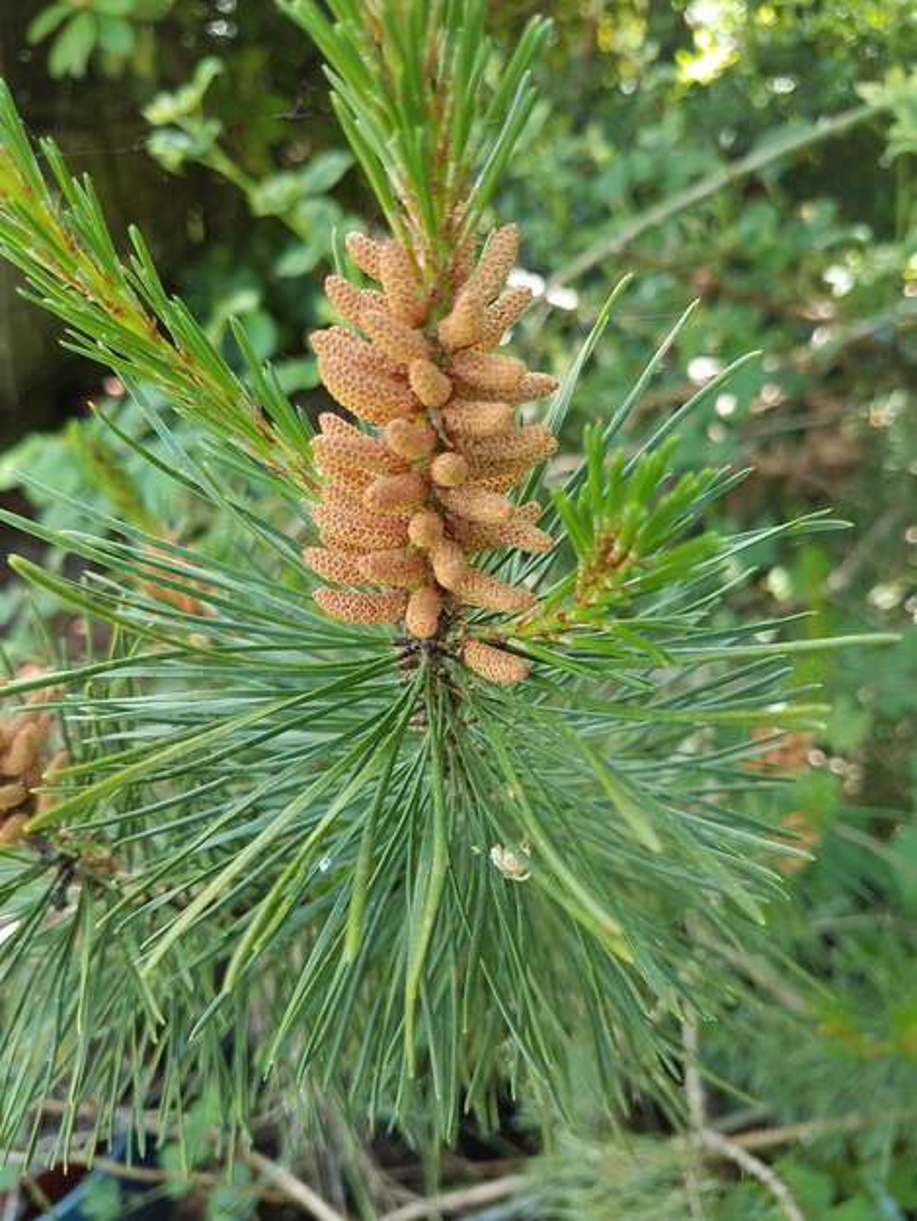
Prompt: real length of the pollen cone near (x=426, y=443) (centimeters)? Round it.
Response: 5

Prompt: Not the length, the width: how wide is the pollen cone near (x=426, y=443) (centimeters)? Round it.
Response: 3

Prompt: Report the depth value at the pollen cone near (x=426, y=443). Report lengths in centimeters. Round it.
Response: 18

